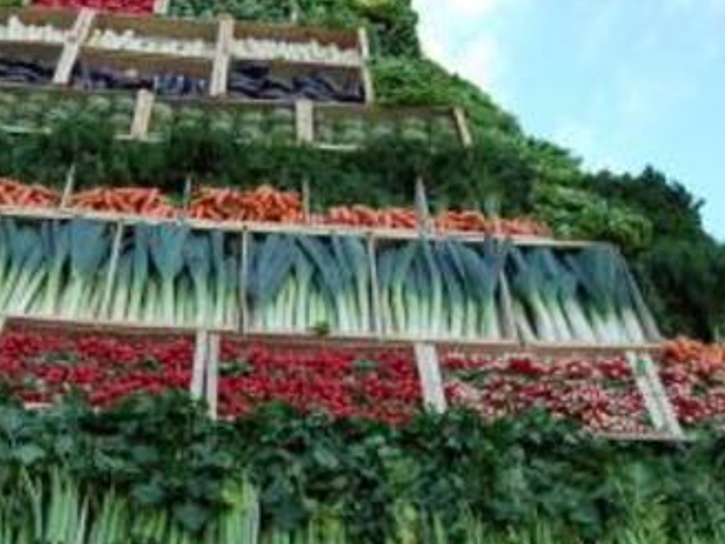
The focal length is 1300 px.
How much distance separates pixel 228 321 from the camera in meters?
6.52

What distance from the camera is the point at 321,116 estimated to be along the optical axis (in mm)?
9138

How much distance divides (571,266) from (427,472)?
7.99 feet

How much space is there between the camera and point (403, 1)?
12.2 meters

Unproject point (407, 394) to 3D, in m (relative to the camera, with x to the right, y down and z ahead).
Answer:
(0.20, 0.55, 5.87)

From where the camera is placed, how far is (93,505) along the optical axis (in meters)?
4.87

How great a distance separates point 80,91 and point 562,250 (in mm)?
3619

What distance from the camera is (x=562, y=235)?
7571mm

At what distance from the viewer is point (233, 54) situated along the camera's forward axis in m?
10.2

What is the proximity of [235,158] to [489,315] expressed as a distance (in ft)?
6.37

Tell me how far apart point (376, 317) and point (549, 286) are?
101 centimetres

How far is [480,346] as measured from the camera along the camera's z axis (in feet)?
20.9

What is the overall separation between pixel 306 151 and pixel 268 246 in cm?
128

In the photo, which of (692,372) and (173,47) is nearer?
(692,372)

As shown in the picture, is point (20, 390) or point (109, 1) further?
point (109, 1)

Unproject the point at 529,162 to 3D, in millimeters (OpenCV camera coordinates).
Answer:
(1050, -694, 8448)

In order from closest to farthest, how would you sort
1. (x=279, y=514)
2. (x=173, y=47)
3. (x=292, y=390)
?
(x=279, y=514), (x=292, y=390), (x=173, y=47)

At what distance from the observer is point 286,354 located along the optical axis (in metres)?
6.17

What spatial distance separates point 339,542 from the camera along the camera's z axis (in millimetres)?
4895

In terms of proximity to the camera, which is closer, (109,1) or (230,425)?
(230,425)

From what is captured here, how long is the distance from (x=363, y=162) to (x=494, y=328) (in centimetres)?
177

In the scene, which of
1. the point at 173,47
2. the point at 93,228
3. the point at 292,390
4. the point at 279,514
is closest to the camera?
the point at 279,514

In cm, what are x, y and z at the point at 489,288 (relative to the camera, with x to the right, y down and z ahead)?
(65, 9, 687)
